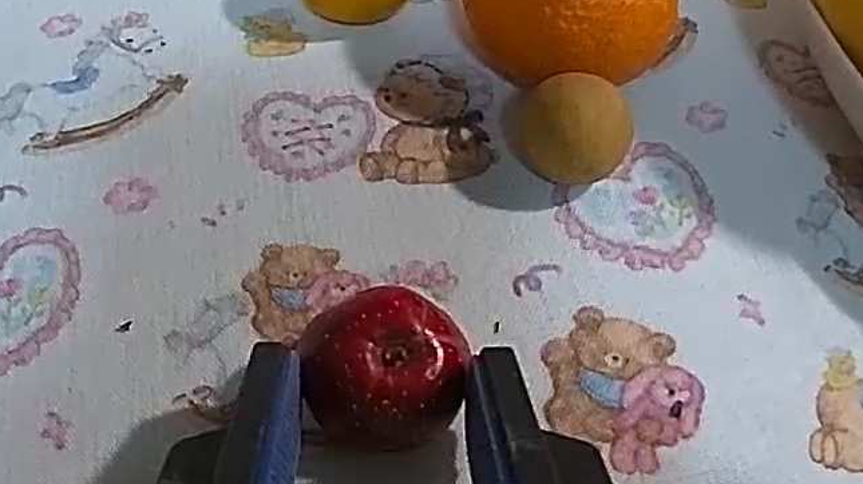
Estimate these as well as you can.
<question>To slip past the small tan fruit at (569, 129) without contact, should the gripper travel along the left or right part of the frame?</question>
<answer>left</answer>
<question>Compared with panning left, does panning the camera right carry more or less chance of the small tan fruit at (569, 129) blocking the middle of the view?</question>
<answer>more</answer>
